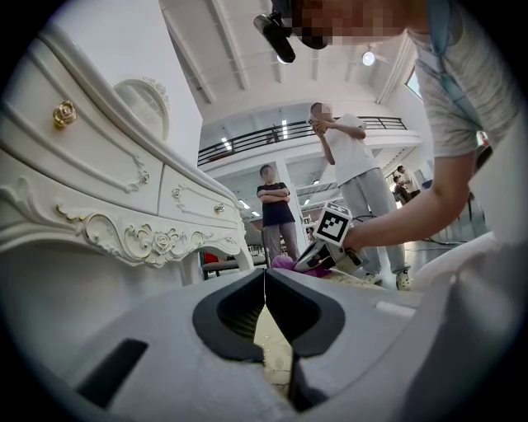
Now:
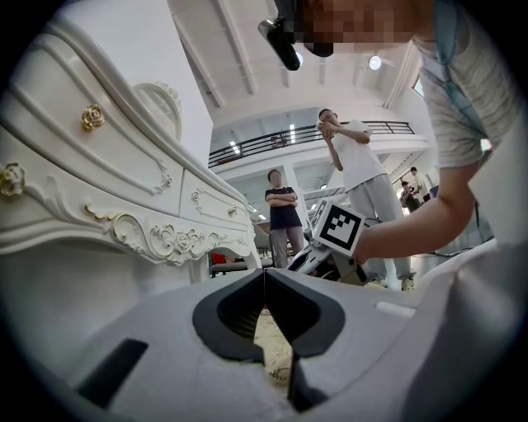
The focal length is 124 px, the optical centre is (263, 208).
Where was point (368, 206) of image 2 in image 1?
[361, 200]
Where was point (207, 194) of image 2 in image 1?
[190, 190]
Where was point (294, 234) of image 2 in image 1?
[287, 230]
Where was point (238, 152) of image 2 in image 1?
[229, 149]
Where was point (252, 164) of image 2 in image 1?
[244, 160]
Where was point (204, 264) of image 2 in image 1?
[195, 265]
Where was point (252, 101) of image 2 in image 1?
[243, 97]
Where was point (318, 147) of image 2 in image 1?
[311, 143]
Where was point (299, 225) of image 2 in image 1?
[291, 221]
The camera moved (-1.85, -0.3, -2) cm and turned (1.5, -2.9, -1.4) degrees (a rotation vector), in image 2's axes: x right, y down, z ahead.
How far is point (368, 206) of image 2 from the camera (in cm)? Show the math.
Match in image 1: (361, 200)
Lens distortion: too large to triangulate
Estimated depth ≈ 76.2 cm
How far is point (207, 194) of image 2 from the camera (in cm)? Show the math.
Match in image 1: (190, 190)
Lens distortion: too large to triangulate
Estimated depth ≈ 33.0 cm
